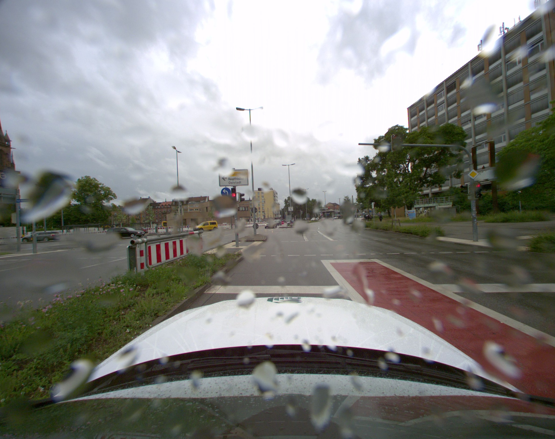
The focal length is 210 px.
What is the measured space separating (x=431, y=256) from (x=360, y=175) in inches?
1790

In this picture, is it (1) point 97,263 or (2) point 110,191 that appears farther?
(2) point 110,191

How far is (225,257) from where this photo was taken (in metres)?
7.35

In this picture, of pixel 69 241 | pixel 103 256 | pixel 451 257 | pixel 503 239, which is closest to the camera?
pixel 451 257

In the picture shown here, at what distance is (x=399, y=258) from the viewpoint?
762cm

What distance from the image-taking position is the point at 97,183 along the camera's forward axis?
7480 cm

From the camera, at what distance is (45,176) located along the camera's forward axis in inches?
2694

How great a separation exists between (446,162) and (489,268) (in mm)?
40890

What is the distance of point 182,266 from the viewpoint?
6.54 meters

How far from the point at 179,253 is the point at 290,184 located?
1390 inches

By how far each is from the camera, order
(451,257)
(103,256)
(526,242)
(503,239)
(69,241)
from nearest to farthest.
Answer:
(451,257) < (526,242) < (103,256) < (503,239) < (69,241)

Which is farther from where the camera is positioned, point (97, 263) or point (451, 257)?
point (97, 263)

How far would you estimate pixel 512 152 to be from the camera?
40.8 ft

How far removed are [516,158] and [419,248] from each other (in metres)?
8.30

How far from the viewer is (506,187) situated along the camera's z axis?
13335 millimetres

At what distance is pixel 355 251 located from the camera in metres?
9.69

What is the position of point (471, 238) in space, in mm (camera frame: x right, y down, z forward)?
(11273, 1166, 12301)

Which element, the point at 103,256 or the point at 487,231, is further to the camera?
the point at 487,231

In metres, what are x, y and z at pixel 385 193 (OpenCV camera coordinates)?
(10.32, -2.45, 20.55)

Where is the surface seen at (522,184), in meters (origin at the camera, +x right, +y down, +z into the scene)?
(15.38, -2.13, 13.22)

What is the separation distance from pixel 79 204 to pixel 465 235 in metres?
98.7

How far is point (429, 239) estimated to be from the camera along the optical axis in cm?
1413

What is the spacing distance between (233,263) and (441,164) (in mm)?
45196
